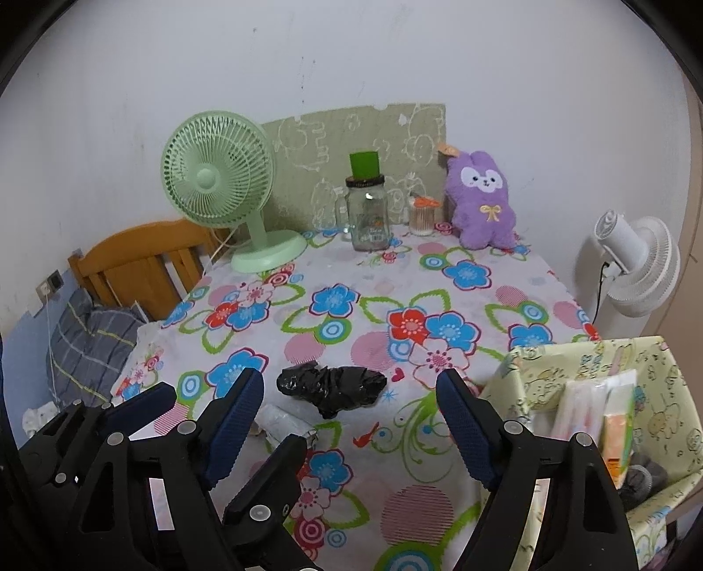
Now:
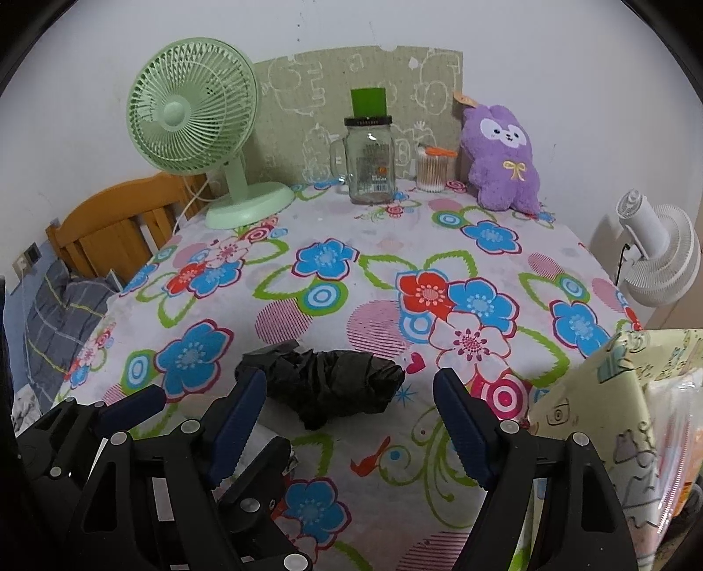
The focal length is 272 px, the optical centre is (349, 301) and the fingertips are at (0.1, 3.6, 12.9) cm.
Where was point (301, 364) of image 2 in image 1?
[320, 375]
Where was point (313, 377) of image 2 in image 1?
[328, 383]
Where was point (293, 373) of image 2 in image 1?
[314, 381]
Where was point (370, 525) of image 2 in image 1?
[365, 479]
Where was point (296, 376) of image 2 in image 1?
[317, 383]
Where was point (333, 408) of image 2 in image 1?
[340, 403]
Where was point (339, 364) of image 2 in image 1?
[344, 375]
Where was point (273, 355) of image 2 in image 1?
[301, 369]
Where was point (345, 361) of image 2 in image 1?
[348, 372]
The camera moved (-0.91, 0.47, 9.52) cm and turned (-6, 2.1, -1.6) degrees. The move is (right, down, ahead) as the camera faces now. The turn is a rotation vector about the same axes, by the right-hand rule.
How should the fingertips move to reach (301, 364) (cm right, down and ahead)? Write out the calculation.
Same point in image 1: (320, 375)
Lens distortion: too large to triangulate
Estimated depth ≈ 16.2 cm
Right of the camera ≈ -2.9 cm
Down from the camera ≈ 3.9 cm
Offset = (right, down, depth) - fingertips = (-2.9, 3.9, 16.2) - (0.1, 3.6, 12.9) = (-3.0, 0.3, 3.3) cm
Would closing now pinch that exact spot? no
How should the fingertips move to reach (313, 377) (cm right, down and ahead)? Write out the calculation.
Same point in image 1: (328, 383)
Lens distortion: too large to triangulate
Estimated depth ≈ 16.0 cm
Right of the camera ≈ -2.2 cm
Down from the camera ≈ 4.6 cm
Offset = (right, down, depth) - fingertips = (-2.2, 4.6, 16.0) - (0.1, 3.6, 12.9) = (-2.3, 1.0, 3.1) cm
Would closing now pinch that exact spot? no
